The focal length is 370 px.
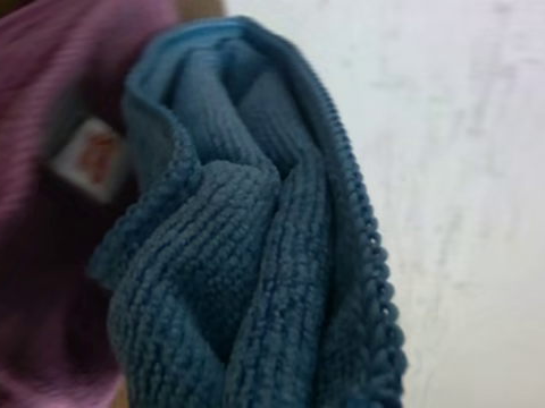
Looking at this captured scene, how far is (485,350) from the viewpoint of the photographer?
16.24 inches

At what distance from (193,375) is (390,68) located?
231 millimetres

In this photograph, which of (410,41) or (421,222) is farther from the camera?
(421,222)

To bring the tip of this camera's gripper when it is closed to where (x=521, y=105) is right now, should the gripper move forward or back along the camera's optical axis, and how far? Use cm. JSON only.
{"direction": "forward", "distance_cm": 13.3}

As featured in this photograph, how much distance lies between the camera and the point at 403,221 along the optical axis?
32.4 centimetres

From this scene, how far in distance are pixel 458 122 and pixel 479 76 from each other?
0.033m

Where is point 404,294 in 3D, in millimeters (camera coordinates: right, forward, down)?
(139, 392, 95)

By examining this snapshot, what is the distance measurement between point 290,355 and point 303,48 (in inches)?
9.00

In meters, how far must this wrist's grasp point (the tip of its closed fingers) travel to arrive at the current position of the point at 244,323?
0.027

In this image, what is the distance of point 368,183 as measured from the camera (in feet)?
1.013

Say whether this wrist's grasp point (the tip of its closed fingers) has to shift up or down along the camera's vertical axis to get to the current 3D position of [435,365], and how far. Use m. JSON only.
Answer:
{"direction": "down", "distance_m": 0.172}

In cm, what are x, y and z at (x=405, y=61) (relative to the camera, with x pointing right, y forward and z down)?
(8.4, 23.5, -9.0)

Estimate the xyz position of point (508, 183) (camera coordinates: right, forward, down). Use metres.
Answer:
(0.167, 0.266, -0.015)

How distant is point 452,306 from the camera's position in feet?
1.245

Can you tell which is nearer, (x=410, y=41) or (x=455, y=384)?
(x=410, y=41)

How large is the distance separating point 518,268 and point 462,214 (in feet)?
0.243

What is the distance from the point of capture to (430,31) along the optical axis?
0.218 meters

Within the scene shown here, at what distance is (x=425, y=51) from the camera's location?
0.227m

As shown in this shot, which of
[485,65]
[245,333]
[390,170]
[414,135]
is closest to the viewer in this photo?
[245,333]

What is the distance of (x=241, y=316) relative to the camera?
2.94 inches

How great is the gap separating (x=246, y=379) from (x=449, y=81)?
232 mm

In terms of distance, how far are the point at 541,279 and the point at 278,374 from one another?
1.116 ft

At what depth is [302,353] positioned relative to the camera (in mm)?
66

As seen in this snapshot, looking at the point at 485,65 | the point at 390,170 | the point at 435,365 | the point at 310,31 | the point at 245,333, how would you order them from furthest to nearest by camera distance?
the point at 435,365
the point at 390,170
the point at 310,31
the point at 485,65
the point at 245,333

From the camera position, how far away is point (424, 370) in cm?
48.9

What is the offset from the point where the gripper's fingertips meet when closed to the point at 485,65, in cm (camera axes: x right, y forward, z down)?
(13.0, 12.5, -11.6)
